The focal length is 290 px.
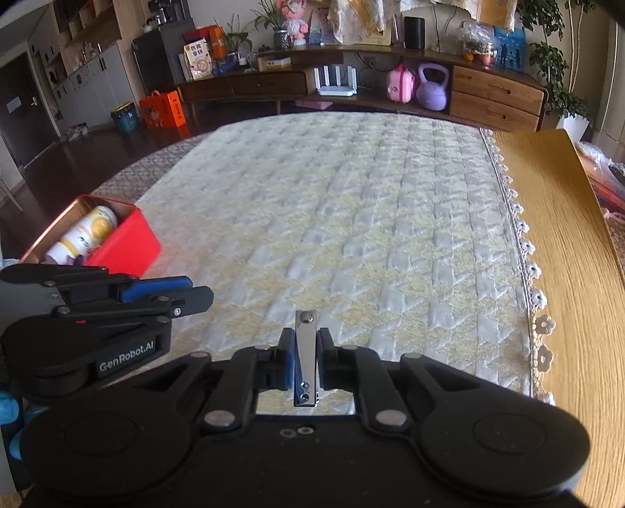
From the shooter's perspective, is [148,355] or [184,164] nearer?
[148,355]

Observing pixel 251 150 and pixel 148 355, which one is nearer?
pixel 148 355

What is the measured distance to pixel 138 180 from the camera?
0.453 metres

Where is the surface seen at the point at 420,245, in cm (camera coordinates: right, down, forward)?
(11.0, -2.1, 26.8)

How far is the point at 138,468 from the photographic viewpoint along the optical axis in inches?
1.43

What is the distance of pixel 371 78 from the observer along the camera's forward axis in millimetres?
1550

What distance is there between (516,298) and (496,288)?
0.075 feet

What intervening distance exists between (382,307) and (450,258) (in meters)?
0.089

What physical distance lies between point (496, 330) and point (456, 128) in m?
0.411

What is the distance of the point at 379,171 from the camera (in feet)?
1.174

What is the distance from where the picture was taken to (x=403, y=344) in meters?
0.206

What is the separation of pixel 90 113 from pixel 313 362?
4.246 metres

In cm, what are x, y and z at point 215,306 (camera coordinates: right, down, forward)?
(-8.1, 3.5, 24.9)

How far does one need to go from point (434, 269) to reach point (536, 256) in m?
0.131

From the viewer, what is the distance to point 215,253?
0.292 meters

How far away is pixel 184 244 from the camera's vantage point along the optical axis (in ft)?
1.016

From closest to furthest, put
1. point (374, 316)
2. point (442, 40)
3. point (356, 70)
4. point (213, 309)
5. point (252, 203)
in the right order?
point (374, 316) < point (213, 309) < point (252, 203) < point (442, 40) < point (356, 70)

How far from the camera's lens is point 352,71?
4.762 feet

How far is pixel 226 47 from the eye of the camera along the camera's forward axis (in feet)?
5.695

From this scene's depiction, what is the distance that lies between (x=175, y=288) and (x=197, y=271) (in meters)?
0.107

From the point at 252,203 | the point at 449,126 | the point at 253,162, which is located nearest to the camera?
the point at 252,203

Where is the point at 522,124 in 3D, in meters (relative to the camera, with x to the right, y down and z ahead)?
(1.100, -0.729, 1.045)

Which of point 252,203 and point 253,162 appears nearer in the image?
point 252,203
